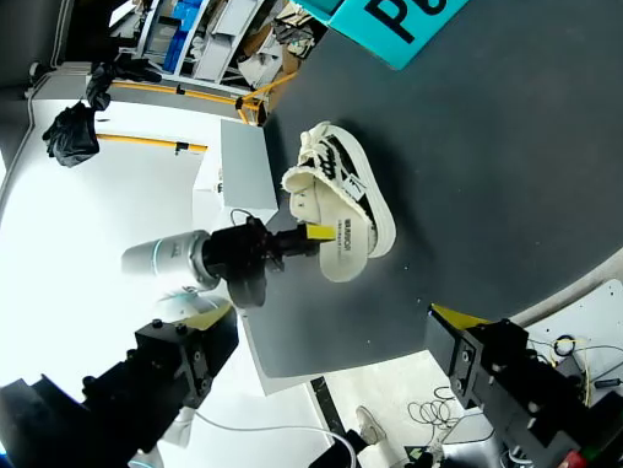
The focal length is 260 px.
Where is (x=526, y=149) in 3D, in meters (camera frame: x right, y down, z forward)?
(0.238, -0.092, 0.201)

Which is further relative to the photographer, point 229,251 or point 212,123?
point 212,123

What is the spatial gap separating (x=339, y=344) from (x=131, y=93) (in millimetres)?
2453

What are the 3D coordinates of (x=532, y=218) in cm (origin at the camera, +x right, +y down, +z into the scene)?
(23.7, -1.4, 20.2)

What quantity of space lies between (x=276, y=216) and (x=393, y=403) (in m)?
1.281

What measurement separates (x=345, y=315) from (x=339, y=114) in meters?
0.374

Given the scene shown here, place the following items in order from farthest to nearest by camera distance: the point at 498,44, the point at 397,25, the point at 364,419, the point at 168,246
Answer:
1. the point at 364,419
2. the point at 168,246
3. the point at 397,25
4. the point at 498,44

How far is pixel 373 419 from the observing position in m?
1.301

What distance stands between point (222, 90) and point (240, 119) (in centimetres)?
40.2

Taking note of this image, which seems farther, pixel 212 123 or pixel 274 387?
pixel 212 123

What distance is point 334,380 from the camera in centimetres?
159.2

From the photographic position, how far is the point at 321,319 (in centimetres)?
49.6

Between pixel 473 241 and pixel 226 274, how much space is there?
0.323m

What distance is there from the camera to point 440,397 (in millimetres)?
972

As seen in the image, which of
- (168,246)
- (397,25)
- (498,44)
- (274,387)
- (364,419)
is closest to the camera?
(498,44)

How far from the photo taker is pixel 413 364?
3.678ft

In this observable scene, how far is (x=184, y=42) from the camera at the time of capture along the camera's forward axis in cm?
155.5

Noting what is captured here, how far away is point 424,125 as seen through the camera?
312 millimetres

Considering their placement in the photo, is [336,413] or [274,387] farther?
[336,413]

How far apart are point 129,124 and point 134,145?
0.285 m

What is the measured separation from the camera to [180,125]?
1972 mm

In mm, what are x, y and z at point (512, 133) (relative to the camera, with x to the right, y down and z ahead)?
(229, -114, 214)

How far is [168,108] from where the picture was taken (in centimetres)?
180.8
